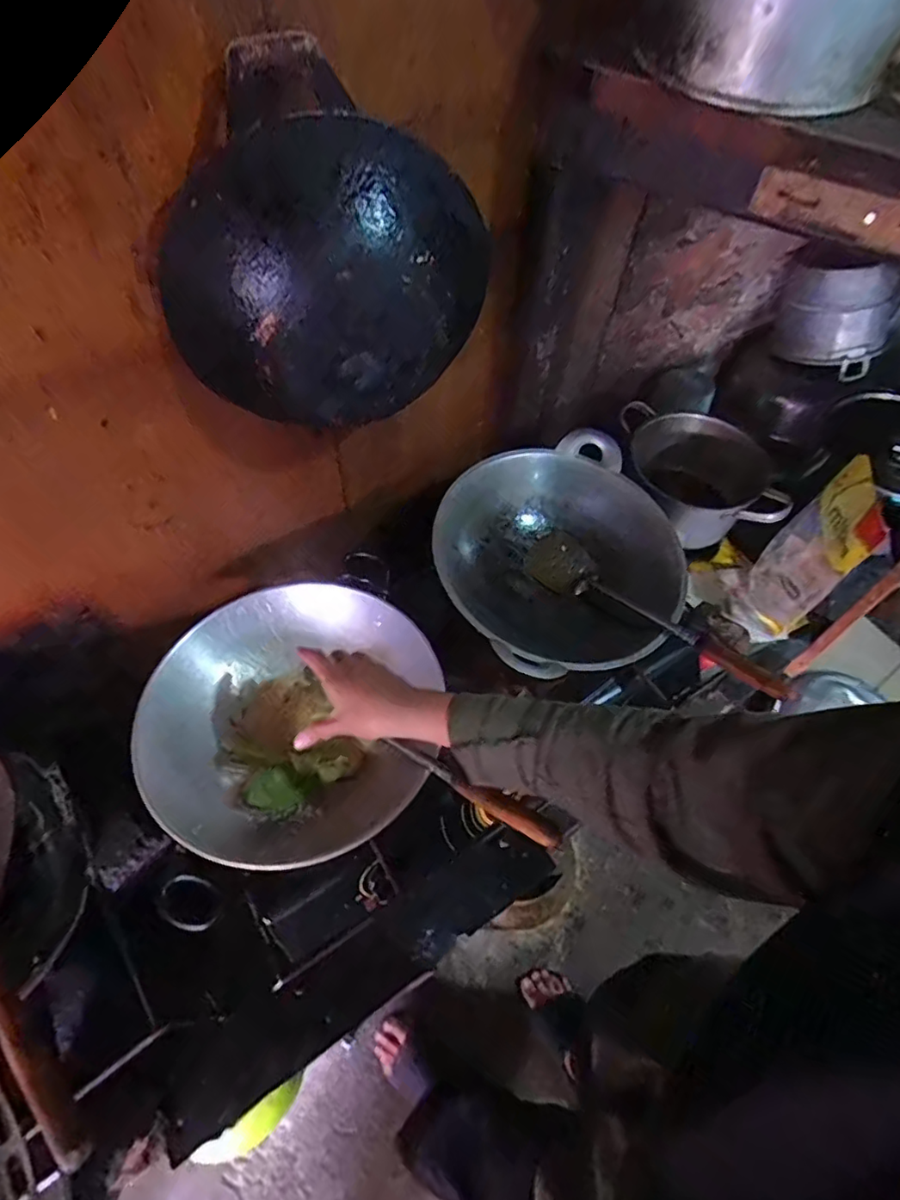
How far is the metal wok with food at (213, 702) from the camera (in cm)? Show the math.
Opposite edges: (143, 690), (443, 690)
True size ≈ 36.5 cm
Apparent size = 443 - 143 = 300 px
Focal length ≈ 570 px
Distance = focal length · true size / apparent size = 570 · 36.5 / 300 = 69.3 cm
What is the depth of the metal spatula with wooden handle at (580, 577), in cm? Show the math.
Opposite edges: (536, 538), (782, 700)
True size ≈ 40.2 cm
Apparent size = √((782 - 536)² + (700 - 538)²) = 295 px
Distance = focal length · true size / apparent size = 570 · 40.2 / 295 = 77.7 cm
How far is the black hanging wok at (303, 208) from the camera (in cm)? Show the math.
Opposite edges: (307, 34), (310, 429)
True size ≈ 34.6 cm
Apparent size = √((310 - 307)² + (429 - 34)²) = 395 px
Distance = focal length · true size / apparent size = 570 · 34.6 / 395 = 49.9 cm
